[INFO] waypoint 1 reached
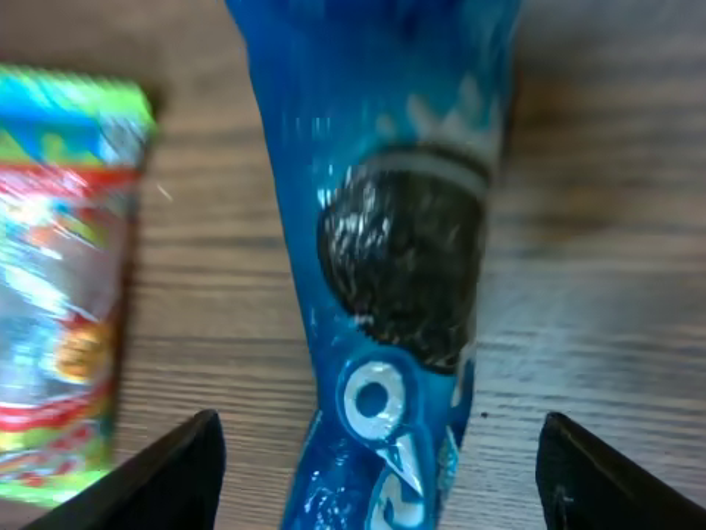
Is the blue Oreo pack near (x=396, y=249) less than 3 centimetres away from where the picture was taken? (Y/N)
N

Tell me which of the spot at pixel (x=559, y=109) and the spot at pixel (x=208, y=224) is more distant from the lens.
the spot at pixel (x=208, y=224)

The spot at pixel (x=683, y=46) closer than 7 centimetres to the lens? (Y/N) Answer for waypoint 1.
N

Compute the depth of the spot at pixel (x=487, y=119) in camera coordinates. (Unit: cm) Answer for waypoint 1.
8.5 centimetres

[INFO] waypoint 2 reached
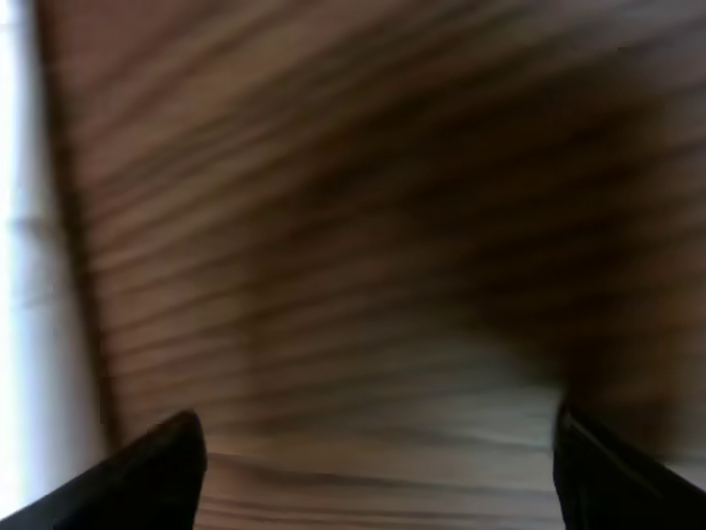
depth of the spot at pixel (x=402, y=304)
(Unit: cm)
10.1 centimetres

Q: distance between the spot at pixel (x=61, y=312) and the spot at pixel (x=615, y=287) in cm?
13.4 centimetres

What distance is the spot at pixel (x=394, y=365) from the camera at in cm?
10.6 centimetres

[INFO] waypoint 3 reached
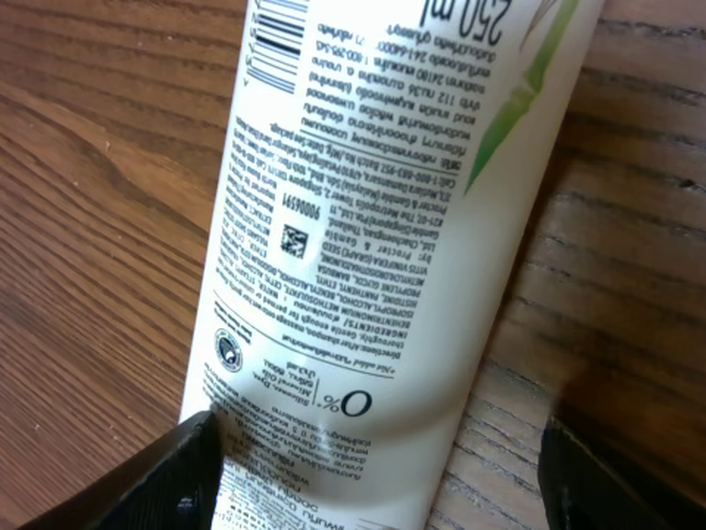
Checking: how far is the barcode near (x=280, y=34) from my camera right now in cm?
6.2 centimetres

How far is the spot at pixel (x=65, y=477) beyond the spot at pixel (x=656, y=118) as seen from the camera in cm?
10.2 centimetres

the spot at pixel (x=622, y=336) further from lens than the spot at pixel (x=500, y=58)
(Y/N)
Y

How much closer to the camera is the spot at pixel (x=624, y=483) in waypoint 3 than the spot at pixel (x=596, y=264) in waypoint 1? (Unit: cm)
5.4 centimetres

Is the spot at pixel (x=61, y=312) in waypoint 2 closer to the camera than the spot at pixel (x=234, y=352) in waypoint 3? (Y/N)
N

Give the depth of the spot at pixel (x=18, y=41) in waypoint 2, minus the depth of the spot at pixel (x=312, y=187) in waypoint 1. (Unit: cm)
3.0 centimetres

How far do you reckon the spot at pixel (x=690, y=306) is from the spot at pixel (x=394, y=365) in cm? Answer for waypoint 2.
5.8 centimetres

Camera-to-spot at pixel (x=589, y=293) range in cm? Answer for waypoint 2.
8.7 centimetres

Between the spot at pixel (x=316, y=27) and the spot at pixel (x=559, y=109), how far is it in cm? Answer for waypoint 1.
5.9 centimetres

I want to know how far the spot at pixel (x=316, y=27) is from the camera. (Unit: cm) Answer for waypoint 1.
7.8 centimetres

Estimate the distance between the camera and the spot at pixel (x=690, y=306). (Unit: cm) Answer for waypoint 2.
8.2 centimetres

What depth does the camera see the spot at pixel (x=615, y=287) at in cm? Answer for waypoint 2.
8.5 centimetres

